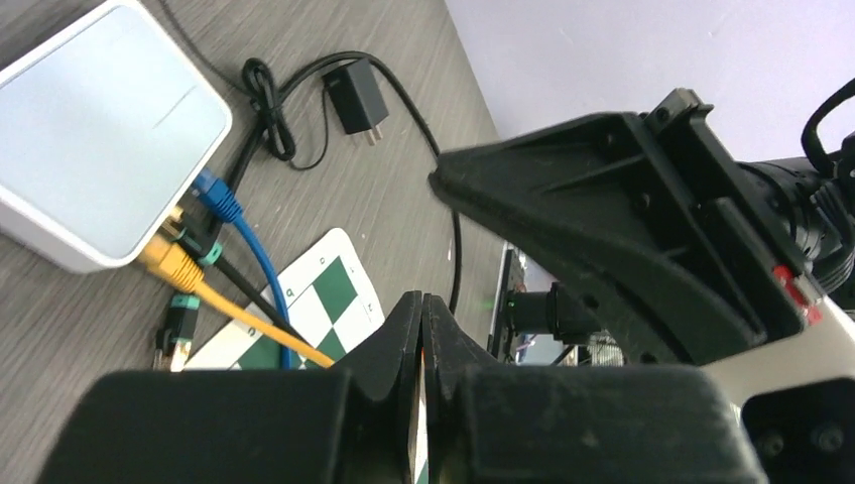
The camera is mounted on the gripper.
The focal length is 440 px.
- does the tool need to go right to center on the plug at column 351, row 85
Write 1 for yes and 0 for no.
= 0
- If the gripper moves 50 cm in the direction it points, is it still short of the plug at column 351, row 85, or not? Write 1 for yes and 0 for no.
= 0
